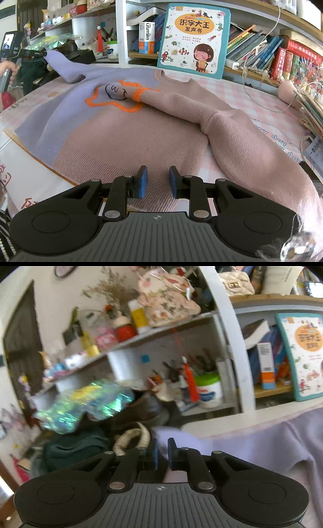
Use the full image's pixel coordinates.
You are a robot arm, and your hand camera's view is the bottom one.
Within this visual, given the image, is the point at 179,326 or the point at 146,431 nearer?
the point at 146,431

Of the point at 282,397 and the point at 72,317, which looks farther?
the point at 72,317

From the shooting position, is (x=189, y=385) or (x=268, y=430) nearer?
(x=268, y=430)

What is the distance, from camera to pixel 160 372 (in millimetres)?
629

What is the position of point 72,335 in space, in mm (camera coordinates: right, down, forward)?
(-540, -418, 722)

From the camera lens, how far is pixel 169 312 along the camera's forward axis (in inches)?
13.68

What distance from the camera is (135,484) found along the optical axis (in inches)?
2.40

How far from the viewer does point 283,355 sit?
359 millimetres

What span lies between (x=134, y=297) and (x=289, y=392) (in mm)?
649

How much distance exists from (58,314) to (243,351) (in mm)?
1141

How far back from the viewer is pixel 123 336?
46.0 centimetres

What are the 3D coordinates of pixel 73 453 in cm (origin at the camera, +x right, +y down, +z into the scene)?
(-18.5, 10.2, 26.3)

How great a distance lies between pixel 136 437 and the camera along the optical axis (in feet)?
1.133

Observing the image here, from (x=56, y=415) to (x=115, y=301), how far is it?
0.483m

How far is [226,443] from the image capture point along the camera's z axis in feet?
1.016

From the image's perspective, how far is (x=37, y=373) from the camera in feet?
3.362

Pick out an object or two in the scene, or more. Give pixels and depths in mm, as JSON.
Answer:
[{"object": "shiny bag", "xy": [85, 405], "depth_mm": 346}]

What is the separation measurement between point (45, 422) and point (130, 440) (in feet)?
0.773
